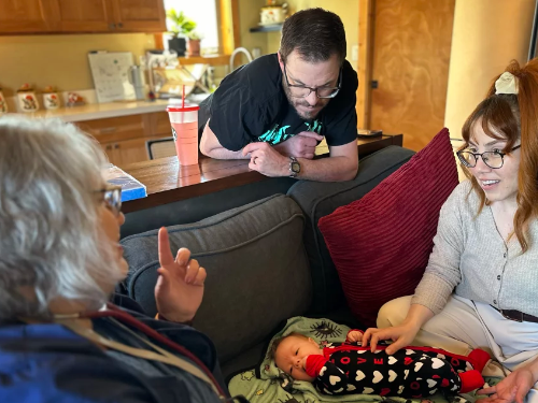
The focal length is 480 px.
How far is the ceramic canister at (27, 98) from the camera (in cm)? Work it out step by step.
Endpoints: (27, 83), (27, 112)
Actual size ≈ 22.4 cm
Size in pixels = 112 − 83 = 29 px
Distance = focal length × actual size ÷ size in pixels = 480 × 22.4 ÷ 29 = 370.8 cm
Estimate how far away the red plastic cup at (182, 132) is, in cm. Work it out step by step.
Endpoints: (184, 105), (184, 166)
Actual size ≈ 20.6 cm
Size in pixels = 166 − 105 = 61 px
Distance = focal length × actual size ÷ size in pixels = 480 × 20.6 ÷ 61 = 162.1 cm
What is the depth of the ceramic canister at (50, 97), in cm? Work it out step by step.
Endpoints: (51, 85), (51, 109)
Actual size ≈ 19.1 cm
Size in pixels = 109 − 85 = 24 px
Distance = focal length × actual size ÷ size in pixels = 480 × 19.1 ÷ 24 = 382.0 cm
